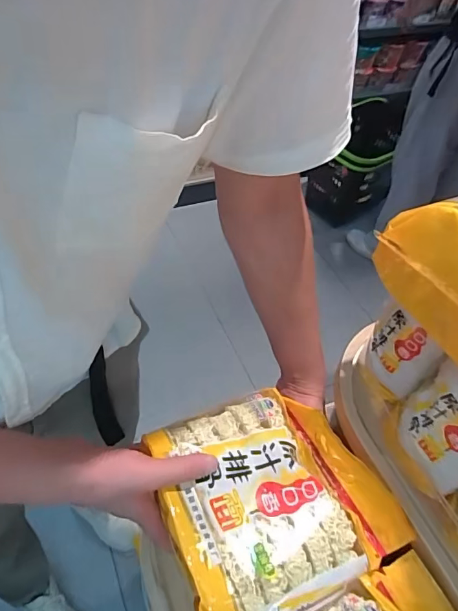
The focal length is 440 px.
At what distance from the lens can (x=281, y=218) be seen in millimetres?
468

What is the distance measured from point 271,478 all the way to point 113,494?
5.89 inches

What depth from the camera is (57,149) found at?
0.718 ft

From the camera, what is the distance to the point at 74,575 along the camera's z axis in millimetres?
1054

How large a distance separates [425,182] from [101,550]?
1.585 meters

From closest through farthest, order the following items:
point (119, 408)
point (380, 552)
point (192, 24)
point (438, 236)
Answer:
point (192, 24) < point (438, 236) < point (380, 552) < point (119, 408)

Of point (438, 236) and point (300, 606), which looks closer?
point (438, 236)

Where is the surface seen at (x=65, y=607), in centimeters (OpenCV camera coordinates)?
(-38.3, 70.2, 98.7)

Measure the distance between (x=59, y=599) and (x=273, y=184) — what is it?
3.493 ft

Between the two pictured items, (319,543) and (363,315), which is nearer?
(319,543)

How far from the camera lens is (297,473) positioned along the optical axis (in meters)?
0.426

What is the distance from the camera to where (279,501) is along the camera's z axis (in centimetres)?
41.4

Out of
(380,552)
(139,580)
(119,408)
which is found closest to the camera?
(380,552)

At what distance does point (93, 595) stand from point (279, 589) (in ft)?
2.920

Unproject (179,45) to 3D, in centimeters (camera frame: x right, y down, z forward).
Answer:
(-2.7, -13.8, 23.1)

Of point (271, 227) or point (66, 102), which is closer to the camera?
point (66, 102)

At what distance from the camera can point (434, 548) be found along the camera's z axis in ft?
1.383

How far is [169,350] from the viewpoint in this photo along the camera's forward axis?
57.26 inches

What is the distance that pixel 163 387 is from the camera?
1.411 m

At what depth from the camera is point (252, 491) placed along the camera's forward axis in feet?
1.375

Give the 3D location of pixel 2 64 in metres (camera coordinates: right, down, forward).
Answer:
(-0.094, -0.100, 0.173)

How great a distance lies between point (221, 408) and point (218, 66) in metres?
1.250

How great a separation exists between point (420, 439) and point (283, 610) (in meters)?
0.195
